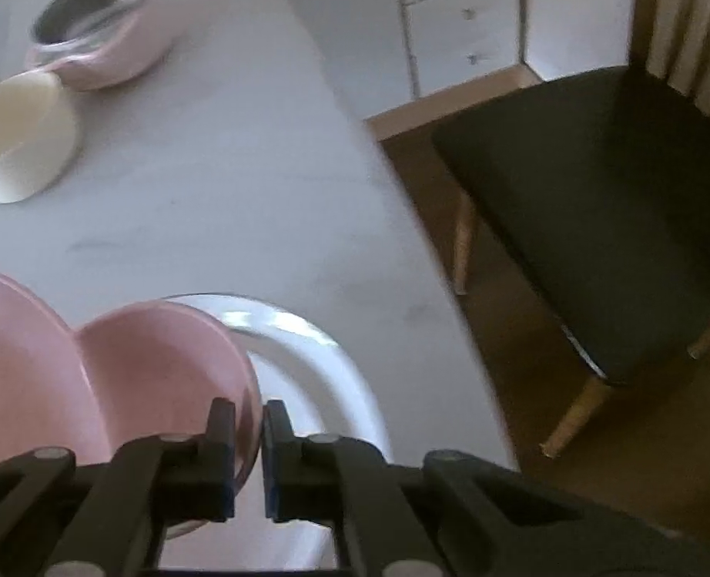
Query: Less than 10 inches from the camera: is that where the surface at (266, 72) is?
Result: No.
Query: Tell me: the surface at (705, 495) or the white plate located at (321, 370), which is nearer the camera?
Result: white plate located at (321, 370)
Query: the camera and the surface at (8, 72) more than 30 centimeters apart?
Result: Yes.
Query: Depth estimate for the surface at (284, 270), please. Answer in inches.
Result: 12.8
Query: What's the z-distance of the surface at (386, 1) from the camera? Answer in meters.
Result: 1.042
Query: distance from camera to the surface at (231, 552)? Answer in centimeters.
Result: 23.7
